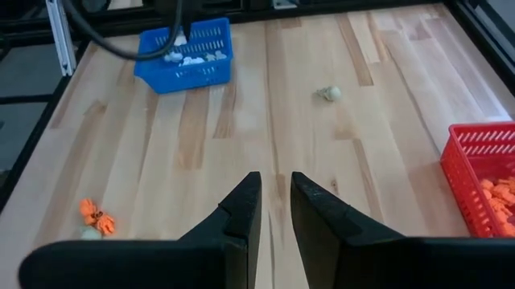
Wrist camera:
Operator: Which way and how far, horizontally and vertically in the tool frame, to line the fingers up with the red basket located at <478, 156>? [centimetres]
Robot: Shift 26.6 cm right and 7.4 cm down.
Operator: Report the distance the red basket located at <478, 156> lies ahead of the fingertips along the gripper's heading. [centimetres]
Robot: About 20.2 cm, forward only.
